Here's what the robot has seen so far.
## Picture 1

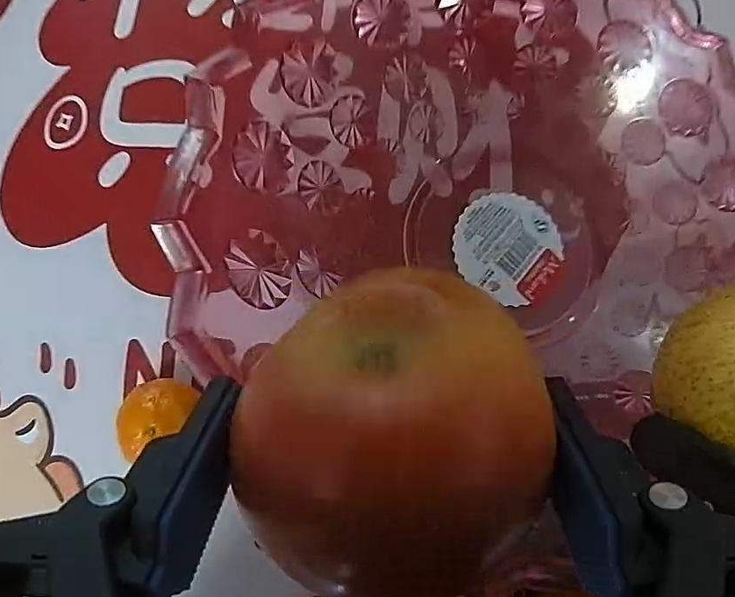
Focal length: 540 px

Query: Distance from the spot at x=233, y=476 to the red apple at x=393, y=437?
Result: about 0.035 m
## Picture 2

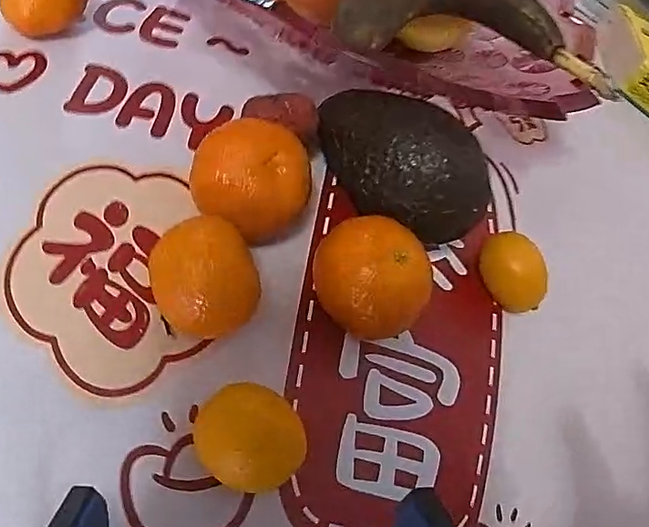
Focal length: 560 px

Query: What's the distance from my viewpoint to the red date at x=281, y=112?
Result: about 0.218 m
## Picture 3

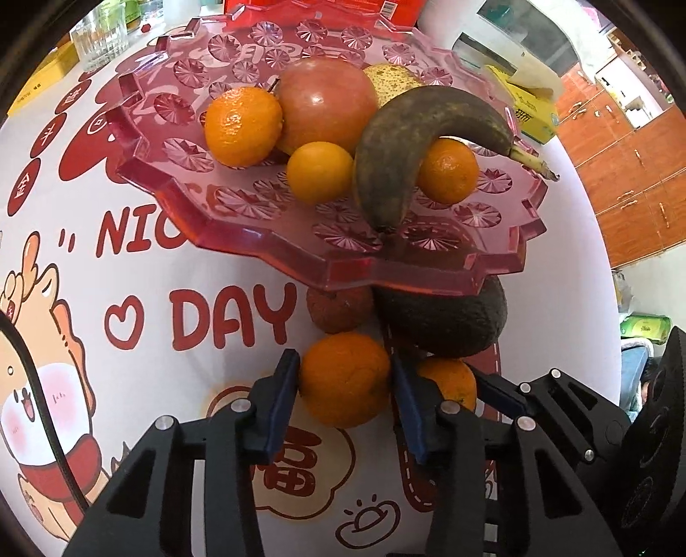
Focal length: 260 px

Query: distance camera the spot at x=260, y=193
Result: about 0.109 m
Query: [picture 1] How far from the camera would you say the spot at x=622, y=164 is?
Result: about 0.249 m
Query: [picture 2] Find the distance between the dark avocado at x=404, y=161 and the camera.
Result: about 0.209 m
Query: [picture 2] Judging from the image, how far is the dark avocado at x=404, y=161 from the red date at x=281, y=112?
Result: about 0.052 m
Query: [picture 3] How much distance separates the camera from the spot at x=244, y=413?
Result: about 0.073 m
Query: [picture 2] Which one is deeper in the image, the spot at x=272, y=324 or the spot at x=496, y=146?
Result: the spot at x=496, y=146
